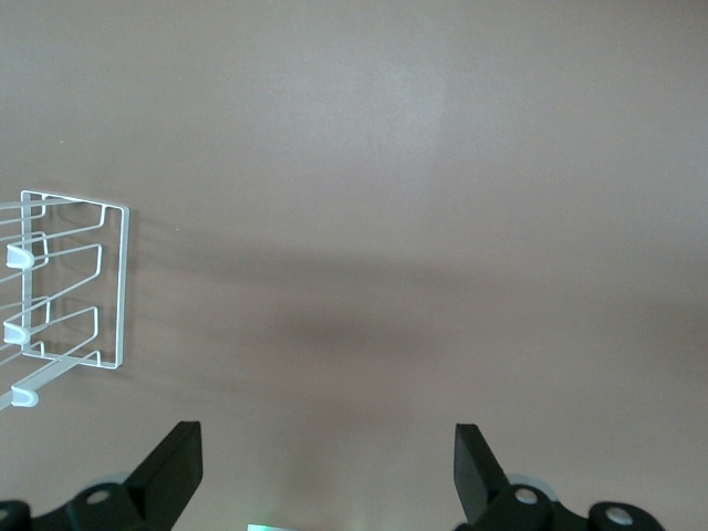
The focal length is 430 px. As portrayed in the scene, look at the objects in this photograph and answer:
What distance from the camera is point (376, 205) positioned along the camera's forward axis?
1.634 ft

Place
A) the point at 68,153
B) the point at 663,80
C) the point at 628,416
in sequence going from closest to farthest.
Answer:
the point at 663,80 → the point at 68,153 → the point at 628,416

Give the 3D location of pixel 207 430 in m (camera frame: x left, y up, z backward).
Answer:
(0.204, -0.218, -0.579)

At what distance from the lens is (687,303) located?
51.9cm

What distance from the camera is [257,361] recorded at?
21.69 inches

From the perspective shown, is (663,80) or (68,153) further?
(68,153)

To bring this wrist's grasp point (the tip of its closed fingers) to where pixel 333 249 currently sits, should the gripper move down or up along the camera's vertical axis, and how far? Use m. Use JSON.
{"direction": "up", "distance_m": 0.087}

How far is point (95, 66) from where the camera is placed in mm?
469

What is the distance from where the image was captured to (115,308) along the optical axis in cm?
53.7

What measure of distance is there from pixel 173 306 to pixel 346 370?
23.3cm

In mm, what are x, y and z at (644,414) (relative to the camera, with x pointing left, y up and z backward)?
(-376, -189, -557)

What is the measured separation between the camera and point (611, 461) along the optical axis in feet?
1.885

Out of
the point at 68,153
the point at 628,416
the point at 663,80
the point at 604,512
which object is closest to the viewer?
the point at 604,512

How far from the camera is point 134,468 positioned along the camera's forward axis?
0.598 m

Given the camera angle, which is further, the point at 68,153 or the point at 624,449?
the point at 624,449

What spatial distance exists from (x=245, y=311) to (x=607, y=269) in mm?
444

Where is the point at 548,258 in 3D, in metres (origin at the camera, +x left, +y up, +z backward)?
(-0.227, 0.014, -0.508)

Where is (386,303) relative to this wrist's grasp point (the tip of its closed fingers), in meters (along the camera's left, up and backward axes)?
(-0.046, 0.021, -0.363)

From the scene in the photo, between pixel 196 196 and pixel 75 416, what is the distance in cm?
35.6

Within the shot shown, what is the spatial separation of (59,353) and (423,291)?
478 mm

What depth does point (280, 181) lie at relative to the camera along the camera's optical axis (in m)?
0.495

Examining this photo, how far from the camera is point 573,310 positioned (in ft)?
1.719

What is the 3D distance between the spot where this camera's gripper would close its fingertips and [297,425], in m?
0.440

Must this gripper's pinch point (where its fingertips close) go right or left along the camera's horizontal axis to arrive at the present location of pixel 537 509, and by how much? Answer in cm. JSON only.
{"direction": "right", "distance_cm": 5.2}

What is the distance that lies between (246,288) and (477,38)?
38.4 centimetres

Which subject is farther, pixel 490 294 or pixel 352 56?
pixel 490 294

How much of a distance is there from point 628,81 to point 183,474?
547mm
